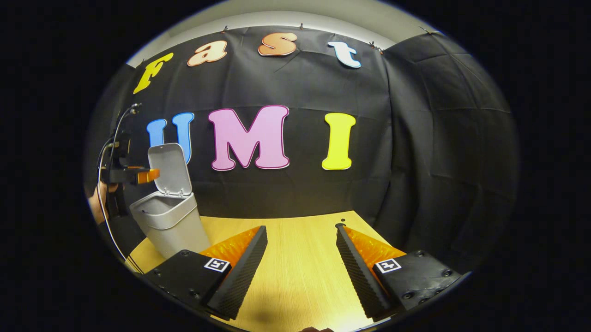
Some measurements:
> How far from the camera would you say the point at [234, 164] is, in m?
approximately 0.592 m
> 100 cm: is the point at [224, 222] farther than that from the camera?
no
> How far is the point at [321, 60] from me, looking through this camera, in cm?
approximately 56.0 cm
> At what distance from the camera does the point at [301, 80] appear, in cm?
approximately 56.7 cm
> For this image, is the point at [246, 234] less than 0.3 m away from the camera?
yes
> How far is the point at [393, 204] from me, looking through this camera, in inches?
approximately 29.0 in
